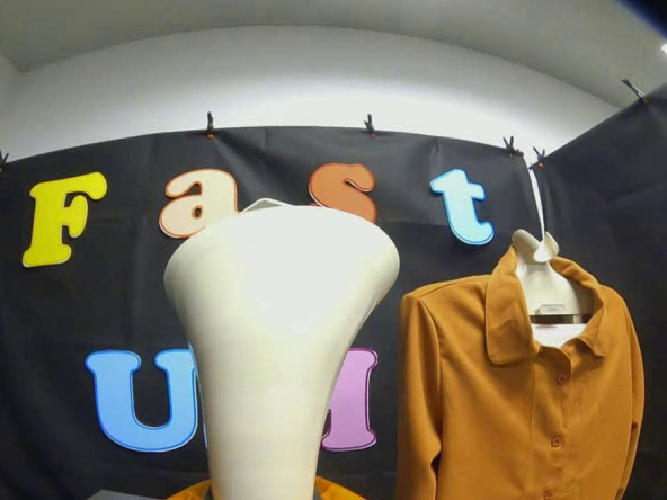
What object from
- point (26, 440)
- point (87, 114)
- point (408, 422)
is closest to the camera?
point (408, 422)

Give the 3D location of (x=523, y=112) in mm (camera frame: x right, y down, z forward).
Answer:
(955, -821, 1519)

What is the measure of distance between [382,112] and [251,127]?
49.8cm

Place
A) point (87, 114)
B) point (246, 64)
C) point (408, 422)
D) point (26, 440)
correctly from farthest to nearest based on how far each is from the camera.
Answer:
point (246, 64) > point (87, 114) > point (26, 440) > point (408, 422)

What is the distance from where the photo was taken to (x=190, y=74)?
4.121 ft

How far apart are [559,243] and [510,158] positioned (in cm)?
42.9

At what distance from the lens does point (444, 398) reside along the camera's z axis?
1.358 feet

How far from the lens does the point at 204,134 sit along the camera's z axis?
3.675ft

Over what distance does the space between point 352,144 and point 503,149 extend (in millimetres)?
653

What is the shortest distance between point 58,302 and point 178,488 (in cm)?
71.4

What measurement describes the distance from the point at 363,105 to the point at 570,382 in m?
1.235

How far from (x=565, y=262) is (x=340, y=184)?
2.480 feet

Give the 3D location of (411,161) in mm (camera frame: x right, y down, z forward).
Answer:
(276, -356, 1231)

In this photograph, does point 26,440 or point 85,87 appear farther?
point 85,87

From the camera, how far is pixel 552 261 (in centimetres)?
52.8

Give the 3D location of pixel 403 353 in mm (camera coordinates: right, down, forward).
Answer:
(97, 150, 464)

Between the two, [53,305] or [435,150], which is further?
[435,150]

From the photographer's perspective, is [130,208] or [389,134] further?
[389,134]

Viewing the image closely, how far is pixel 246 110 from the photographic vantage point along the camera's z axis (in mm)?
1211

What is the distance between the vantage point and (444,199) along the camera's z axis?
119.7 centimetres

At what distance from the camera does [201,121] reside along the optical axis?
1.164 metres

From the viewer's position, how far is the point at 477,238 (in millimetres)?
1168

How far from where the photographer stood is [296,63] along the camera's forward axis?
1358 millimetres
